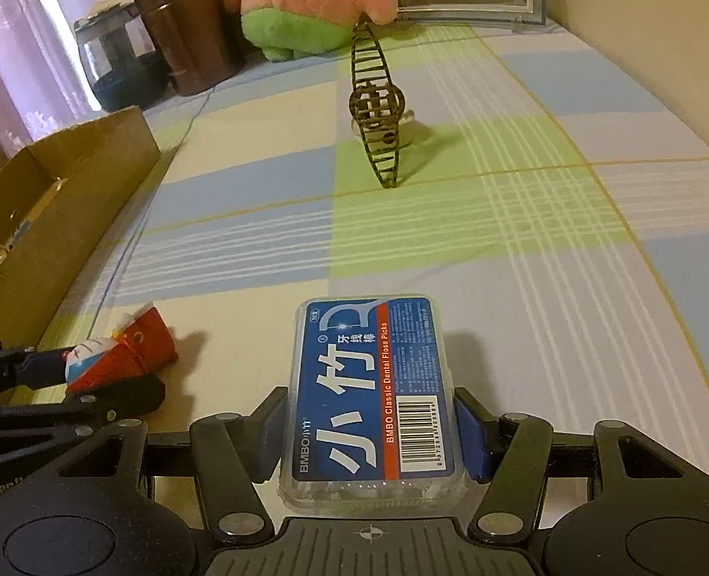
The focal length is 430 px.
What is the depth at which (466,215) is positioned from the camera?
0.250m

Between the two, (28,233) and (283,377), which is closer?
(283,377)

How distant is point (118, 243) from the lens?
0.330 m

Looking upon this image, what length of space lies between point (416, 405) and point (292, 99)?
1.281ft

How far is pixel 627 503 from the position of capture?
0.054m

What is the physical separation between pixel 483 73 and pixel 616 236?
9.60 inches

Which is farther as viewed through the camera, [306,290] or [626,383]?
[306,290]

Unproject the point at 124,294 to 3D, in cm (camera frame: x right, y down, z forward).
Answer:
(-16.2, 0.4, 28.1)

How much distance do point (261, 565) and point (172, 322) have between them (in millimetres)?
224

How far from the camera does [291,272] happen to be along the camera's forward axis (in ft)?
0.828

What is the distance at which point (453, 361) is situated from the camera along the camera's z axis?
190 millimetres

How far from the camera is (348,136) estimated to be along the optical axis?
0.345 metres

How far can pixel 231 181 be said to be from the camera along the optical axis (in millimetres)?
343

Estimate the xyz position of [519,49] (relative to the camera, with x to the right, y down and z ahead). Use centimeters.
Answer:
(17.7, -26.0, 40.6)

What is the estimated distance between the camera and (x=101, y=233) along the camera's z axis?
1.125 feet

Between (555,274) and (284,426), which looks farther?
(555,274)

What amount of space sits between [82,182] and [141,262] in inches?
4.03

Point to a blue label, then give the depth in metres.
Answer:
[372,385], 0.126 metres
